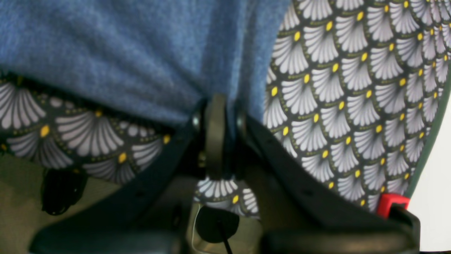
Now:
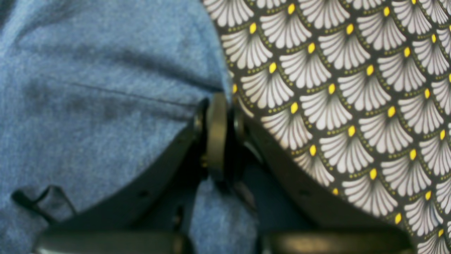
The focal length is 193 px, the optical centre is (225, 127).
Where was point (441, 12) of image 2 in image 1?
out of view
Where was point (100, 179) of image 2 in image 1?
out of view
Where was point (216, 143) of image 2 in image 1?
moved
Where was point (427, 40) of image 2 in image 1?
out of view
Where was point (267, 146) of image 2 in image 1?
on the gripper
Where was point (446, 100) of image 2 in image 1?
out of view
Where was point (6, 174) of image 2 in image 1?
out of view
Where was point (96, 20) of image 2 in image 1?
out of view
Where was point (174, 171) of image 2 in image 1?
on the gripper
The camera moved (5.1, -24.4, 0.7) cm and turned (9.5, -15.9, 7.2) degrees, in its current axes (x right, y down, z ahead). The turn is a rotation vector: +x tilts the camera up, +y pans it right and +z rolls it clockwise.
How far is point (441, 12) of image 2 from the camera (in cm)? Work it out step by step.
Match in image 1: out of view, so can't triangulate
Depth by eye: about 12.0 cm
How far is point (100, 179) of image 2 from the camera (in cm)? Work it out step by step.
Match in image 1: out of view, so can't triangulate
Depth by eye: about 10.9 cm
